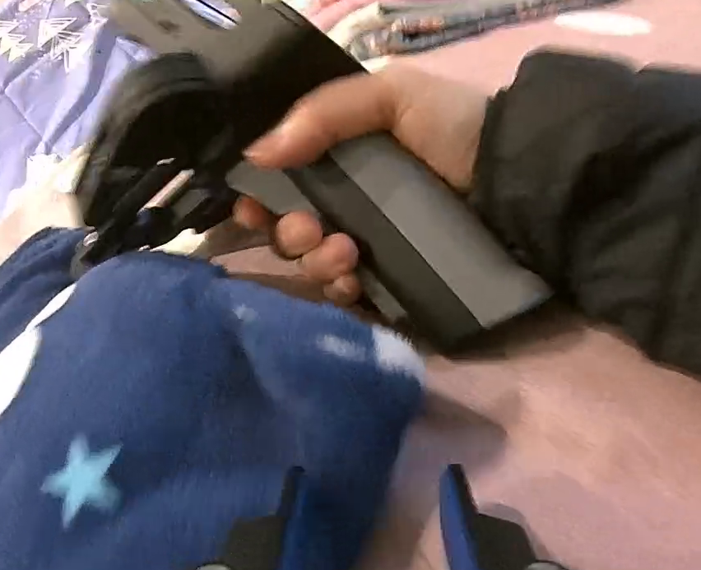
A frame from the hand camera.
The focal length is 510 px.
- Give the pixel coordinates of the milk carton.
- The camera can't see the milk carton from here.
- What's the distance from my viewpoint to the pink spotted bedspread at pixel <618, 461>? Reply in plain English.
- I'd say 4.4 in.
